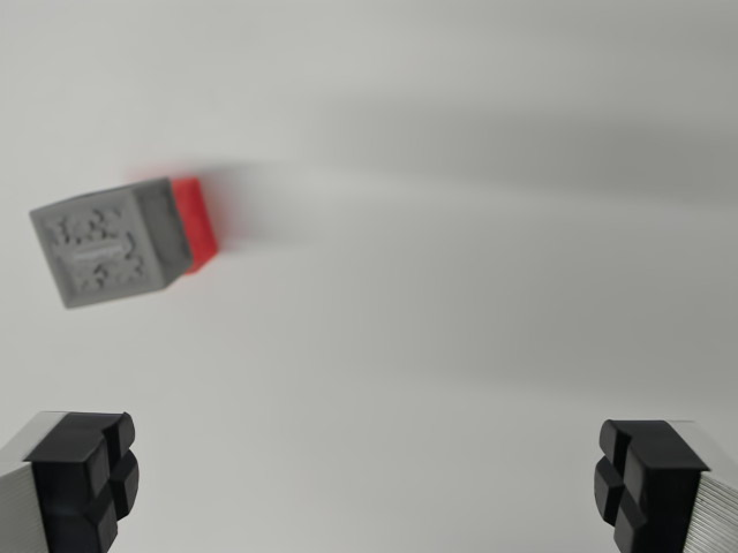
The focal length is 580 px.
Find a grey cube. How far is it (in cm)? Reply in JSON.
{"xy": [108, 241], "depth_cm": 29.8}
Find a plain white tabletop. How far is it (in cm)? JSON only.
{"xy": [461, 322], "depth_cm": 41.7}
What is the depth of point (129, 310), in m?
0.419
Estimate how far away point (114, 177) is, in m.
0.396
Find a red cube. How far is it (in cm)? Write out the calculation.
Position in the image: (198, 221)
Edge pixels: (189, 177), (203, 266)
Size in the image = √((203 - 189)² + (266 - 177)²) = 90 px
Real size ≈ 5.9 cm
Distance = focal length × real size / size in the image = 580 × 5.9 / 90 = 38.0 cm
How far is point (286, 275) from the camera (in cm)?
41.0
